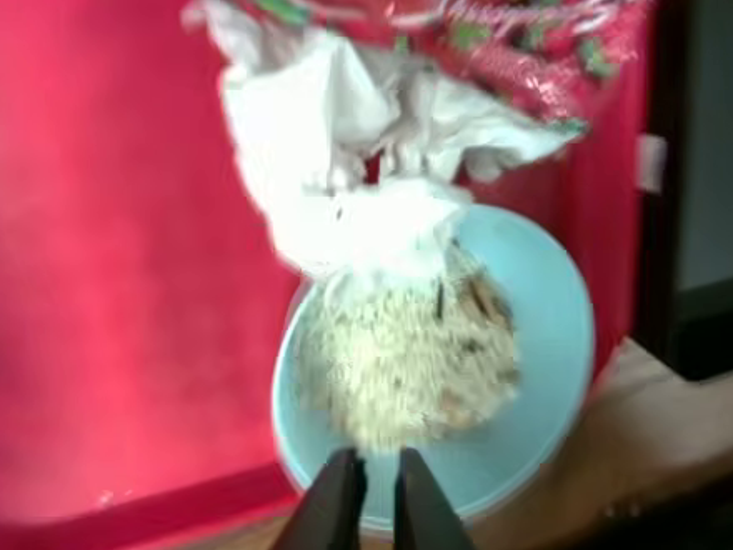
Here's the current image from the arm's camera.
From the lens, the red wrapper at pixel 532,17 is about 6.5 in away.
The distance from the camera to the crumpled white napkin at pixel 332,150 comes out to 5.7 in.
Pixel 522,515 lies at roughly 10.9 in from the camera.
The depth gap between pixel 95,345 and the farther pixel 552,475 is 3.5 in.
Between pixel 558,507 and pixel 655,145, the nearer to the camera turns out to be pixel 655,145.
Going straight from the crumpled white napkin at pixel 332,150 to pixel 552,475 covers 8.6 in.
